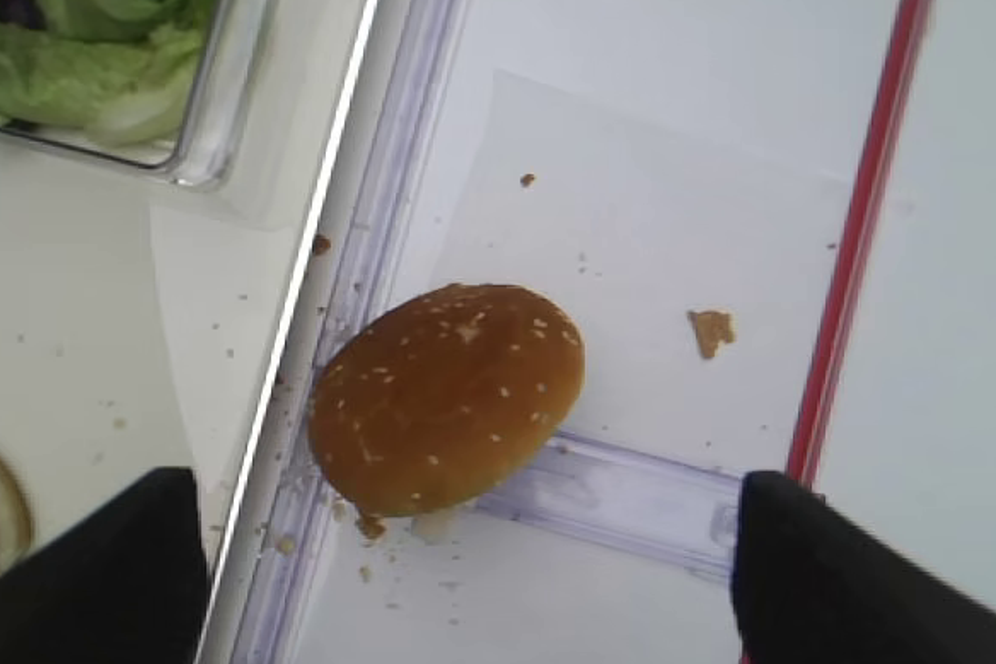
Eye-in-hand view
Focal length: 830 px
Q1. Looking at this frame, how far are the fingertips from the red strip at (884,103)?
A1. Around 258 mm

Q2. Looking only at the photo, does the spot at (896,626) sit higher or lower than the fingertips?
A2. Lower

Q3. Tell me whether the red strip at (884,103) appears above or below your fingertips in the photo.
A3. Above

